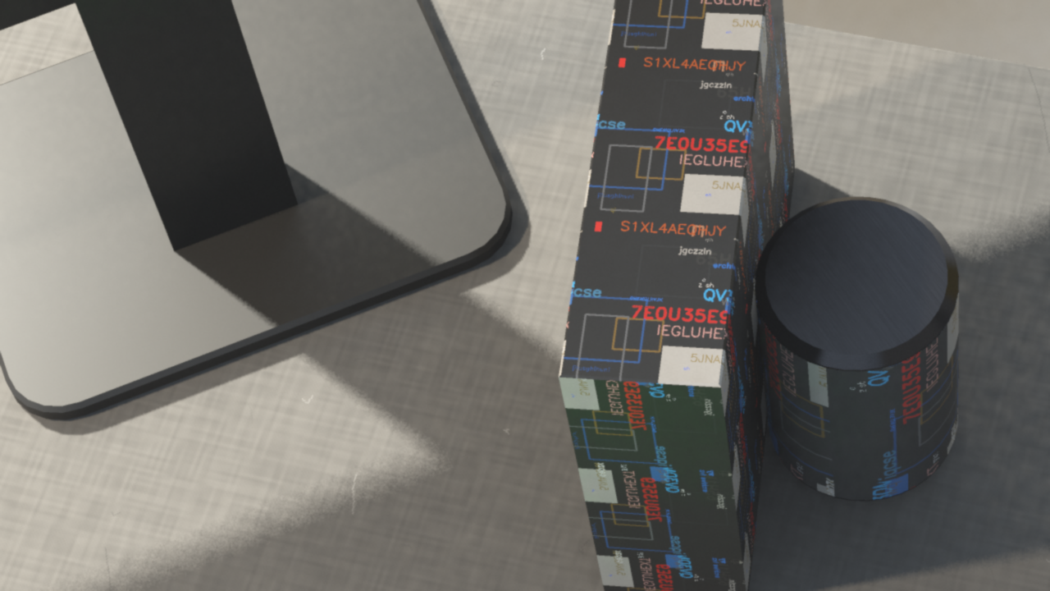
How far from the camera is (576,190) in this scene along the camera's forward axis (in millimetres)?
1297

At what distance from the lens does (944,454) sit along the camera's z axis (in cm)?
120.4

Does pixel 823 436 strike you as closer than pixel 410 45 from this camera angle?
Yes

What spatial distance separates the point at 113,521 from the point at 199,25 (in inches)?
8.09

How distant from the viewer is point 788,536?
1203mm

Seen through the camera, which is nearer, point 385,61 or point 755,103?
point 755,103

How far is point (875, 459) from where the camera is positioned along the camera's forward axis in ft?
3.852

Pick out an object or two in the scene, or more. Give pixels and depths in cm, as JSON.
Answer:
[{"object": "can", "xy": [860, 346], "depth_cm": 111.7}]

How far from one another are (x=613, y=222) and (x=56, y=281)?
305 mm

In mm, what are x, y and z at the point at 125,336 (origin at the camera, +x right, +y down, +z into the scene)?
(-163, 17, 1274)

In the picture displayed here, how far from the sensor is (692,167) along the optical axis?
1095mm

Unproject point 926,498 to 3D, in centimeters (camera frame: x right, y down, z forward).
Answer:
(15.5, 7.8, 120.5)

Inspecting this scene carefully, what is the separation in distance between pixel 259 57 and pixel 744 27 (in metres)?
0.290

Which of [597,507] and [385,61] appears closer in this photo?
[597,507]

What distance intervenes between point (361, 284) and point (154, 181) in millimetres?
94

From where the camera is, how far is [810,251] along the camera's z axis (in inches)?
44.87

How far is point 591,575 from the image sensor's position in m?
1.204

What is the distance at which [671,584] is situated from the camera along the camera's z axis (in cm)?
118.6
